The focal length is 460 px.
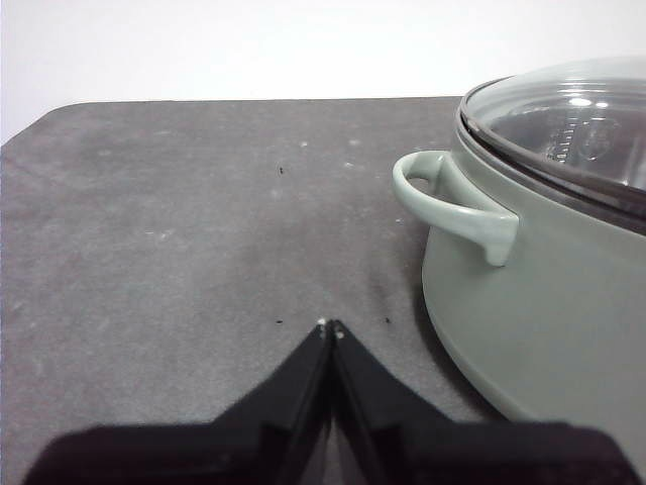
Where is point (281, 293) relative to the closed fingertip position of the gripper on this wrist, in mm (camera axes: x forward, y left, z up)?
(192, 35, -9)

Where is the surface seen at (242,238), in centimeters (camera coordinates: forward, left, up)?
(38.1, 7.3, 0.4)

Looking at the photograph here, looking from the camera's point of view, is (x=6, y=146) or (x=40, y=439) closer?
(x=40, y=439)

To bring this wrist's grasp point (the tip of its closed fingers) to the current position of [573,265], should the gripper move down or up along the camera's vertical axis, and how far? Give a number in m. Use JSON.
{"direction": "up", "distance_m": 0.019}

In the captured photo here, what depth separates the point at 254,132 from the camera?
59.2 centimetres

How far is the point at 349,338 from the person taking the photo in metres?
0.12

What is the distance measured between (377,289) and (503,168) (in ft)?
0.52

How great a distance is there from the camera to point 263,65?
2.287 ft

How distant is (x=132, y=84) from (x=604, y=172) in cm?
64.1

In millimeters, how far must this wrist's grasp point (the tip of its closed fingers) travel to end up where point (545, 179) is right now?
103

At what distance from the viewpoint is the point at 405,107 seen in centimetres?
69.8

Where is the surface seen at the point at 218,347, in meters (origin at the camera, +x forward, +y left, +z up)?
(0.280, 0.069, -0.063)

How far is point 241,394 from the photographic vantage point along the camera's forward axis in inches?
9.92

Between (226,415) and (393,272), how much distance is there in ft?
0.90

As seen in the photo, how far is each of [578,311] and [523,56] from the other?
0.69 m

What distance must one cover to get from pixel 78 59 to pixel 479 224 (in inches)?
26.96

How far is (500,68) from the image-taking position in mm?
745

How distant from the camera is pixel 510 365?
211 mm

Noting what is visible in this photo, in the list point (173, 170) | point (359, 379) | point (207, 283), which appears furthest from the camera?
point (173, 170)

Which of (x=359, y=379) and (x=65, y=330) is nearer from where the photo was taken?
(x=359, y=379)

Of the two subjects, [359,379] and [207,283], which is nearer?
[359,379]

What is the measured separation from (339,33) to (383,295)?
50.3 cm

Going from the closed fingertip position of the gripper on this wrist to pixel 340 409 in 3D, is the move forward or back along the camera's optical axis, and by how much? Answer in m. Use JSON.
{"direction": "back", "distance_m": 0.030}

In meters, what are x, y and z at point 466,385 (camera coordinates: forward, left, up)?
(0.261, -0.077, -0.081)

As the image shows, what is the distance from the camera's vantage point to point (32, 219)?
15.65 inches

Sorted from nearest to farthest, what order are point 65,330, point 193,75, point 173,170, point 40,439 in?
point 40,439
point 65,330
point 173,170
point 193,75

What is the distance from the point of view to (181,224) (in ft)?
1.30
